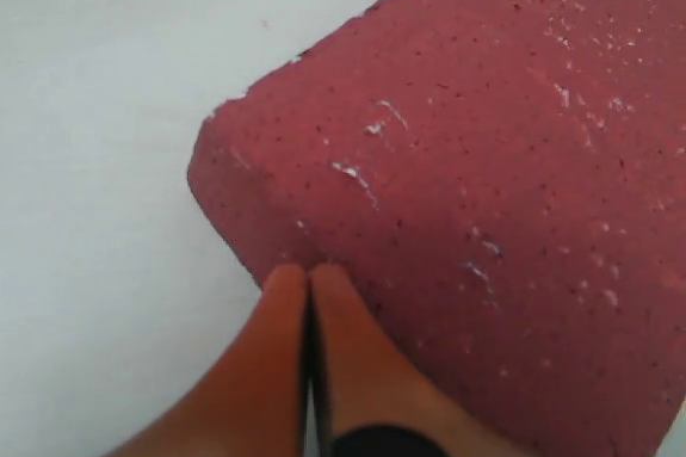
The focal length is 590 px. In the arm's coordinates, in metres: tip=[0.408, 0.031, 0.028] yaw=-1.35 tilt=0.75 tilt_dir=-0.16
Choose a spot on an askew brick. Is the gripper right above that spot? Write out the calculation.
Askew brick: pixel (475, 146)
Where the gripper would land: (310, 311)
Offset right in the picture ≈ 0.041 m
Offset up in the picture ≈ 0.040 m
Picture right, in the arm's axes = (cos(yaw), sin(yaw)) = (cos(-1.35), sin(-1.35)) = (0.219, -0.976)
Picture up, in the arm's axes = (-sin(yaw), cos(yaw)) = (0.976, 0.219)
Move = offset right * picture right + offset up * picture up = 0.041 * (0.219, -0.976) + 0.040 * (0.976, 0.219) = (0.048, -0.031) m
Target = tip + move = (0.408, 0.031) + (0.048, -0.031) = (0.456, 0.000) m
Length of the move = sqrt(0.048^2 + (-0.031)^2) = 0.057 m
Lined up (within 0.02 m)? 0.057 >= 0.02, so no
